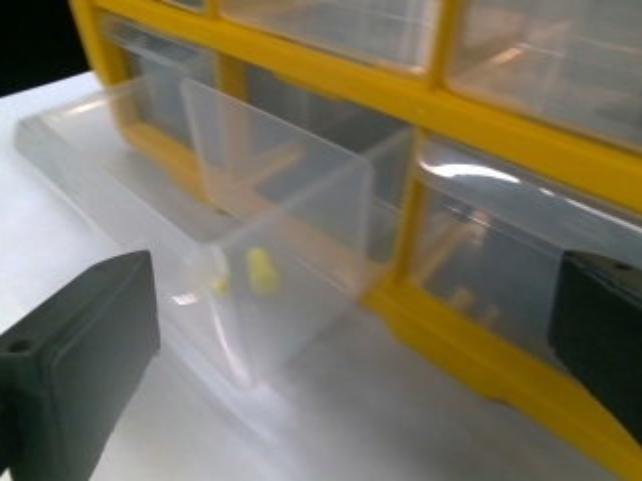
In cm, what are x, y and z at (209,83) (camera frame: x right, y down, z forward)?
(-5.7, -8.0, 22.1)

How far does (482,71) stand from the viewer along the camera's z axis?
0.14 meters

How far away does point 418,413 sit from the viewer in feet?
0.61

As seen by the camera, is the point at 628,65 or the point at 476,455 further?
the point at 476,455

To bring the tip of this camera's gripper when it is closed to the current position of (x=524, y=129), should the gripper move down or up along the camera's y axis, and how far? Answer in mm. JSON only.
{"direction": "up", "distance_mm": 39}

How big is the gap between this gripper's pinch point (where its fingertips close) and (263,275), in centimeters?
3.4

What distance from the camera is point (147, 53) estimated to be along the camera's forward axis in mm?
245

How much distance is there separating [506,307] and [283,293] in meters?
0.09

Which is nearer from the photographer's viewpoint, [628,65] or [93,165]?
[628,65]

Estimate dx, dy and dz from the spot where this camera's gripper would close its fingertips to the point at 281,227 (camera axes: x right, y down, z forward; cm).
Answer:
(-1.9, -1.0, 1.6)

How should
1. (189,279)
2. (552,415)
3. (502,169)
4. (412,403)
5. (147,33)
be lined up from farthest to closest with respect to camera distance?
1. (147,33)
2. (412,403)
3. (552,415)
4. (502,169)
5. (189,279)

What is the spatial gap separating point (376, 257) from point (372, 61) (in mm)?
82

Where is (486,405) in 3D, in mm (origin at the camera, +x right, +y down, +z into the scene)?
(71, 72, 189)

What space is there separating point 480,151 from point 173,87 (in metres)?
0.14

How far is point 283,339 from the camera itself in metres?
0.17

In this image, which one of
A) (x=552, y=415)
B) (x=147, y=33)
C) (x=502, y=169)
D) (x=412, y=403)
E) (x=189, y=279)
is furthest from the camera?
(x=147, y=33)

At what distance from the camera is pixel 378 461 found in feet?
0.56

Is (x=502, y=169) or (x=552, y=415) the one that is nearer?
(x=502, y=169)

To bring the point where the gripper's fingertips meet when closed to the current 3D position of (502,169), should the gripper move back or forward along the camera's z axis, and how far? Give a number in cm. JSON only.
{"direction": "forward", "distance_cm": 2.6}

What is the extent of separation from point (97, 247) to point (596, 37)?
0.26 m

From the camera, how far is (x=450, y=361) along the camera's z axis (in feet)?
0.63

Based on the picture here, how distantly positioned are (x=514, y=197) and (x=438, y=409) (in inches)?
3.95

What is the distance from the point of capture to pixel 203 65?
0.21 metres

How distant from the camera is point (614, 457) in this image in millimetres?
157

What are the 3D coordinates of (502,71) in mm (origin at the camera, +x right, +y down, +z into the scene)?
(56, -52, 134)

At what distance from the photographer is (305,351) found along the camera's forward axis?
20.8 cm
